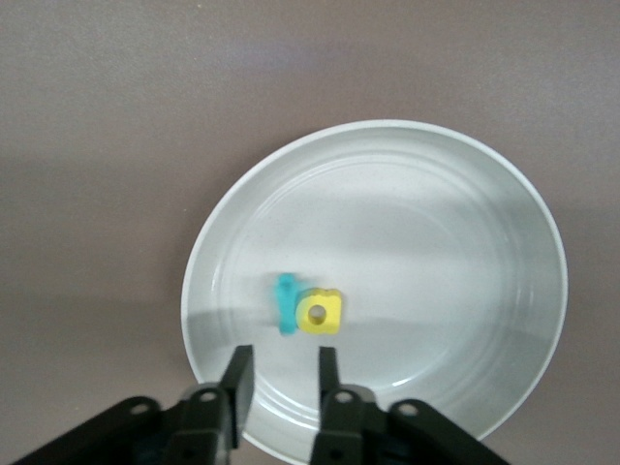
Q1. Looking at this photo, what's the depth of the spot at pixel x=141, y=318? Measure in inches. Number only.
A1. 8.4

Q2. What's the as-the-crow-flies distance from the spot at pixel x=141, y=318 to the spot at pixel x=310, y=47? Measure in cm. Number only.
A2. 17.2

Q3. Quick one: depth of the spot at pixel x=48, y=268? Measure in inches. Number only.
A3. 8.0

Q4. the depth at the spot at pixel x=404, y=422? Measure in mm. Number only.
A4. 104

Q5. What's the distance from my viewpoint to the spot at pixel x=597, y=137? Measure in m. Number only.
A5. 0.198

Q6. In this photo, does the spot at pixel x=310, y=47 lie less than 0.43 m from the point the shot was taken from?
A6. Yes.

